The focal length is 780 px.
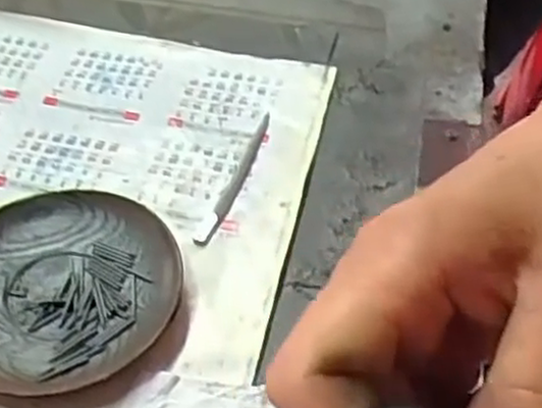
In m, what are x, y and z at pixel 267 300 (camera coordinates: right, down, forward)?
(-0.002, 0.047, 0.382)

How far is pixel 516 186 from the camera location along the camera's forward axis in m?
0.191

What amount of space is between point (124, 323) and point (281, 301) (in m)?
0.077

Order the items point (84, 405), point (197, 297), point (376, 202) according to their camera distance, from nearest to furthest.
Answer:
point (84, 405)
point (197, 297)
point (376, 202)

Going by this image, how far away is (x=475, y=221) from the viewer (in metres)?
0.181

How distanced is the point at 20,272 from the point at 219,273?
100mm

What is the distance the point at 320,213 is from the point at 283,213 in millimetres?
21

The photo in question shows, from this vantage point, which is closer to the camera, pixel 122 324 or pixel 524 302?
pixel 524 302

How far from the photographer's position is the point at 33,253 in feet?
1.300

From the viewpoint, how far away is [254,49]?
1.737ft

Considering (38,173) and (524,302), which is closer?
(524,302)

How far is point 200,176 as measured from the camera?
0.442 meters

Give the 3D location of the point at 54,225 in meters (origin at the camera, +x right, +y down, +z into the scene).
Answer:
(-0.114, 0.012, 0.406)

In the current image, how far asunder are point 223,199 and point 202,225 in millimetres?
22

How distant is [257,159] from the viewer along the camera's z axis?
454 mm

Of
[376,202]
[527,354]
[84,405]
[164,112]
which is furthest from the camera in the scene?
[164,112]

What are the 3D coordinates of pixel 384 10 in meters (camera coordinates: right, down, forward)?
(0.082, -0.140, 0.561)

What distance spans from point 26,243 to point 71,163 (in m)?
0.067

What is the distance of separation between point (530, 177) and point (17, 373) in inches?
9.70

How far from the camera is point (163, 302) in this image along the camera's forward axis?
0.364 m

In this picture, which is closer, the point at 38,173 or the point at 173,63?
the point at 38,173

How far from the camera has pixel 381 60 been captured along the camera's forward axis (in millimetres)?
520

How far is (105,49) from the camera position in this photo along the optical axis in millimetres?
525
